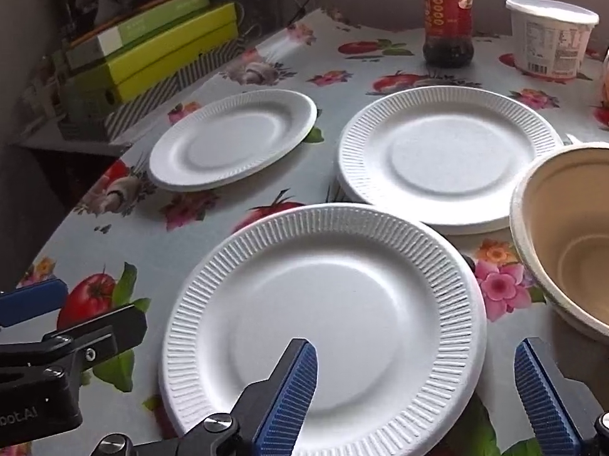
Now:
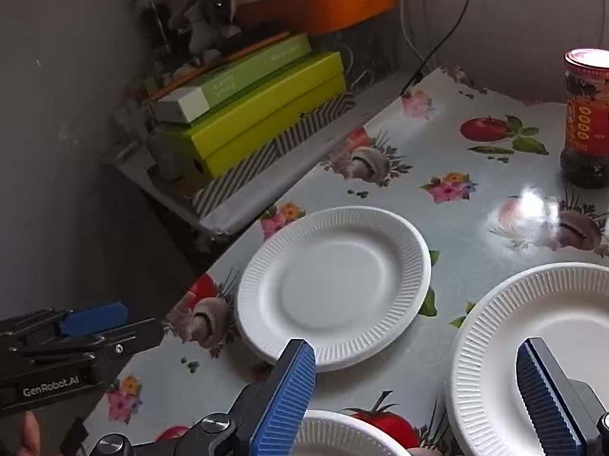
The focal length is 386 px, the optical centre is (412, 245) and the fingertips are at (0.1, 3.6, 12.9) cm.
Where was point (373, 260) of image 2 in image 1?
[267, 120]
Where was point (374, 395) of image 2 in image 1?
[273, 194]
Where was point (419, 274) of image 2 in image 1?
[306, 115]
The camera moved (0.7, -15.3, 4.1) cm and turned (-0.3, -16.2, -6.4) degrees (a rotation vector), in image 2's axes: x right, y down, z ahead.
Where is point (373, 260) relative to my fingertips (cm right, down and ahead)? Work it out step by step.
Match in image 1: (267, 120)
Lens distortion: too large to triangulate
Depth ≈ 34.2 cm
Right of the camera = (x − centre x) × depth / focal length = (373 − 412) × 34.2 / 386 = -3.5 cm
Down from the camera = (y − centre y) × depth / focal length = (260 − 245) × 34.2 / 386 = 1.3 cm
From the fingertips = (right, down, depth) − fingertips = (-3.5, 1.3, 34.2) − (0.1, 3.6, 12.9) = (-3.6, -2.3, 21.3) cm
Between the fingers? no
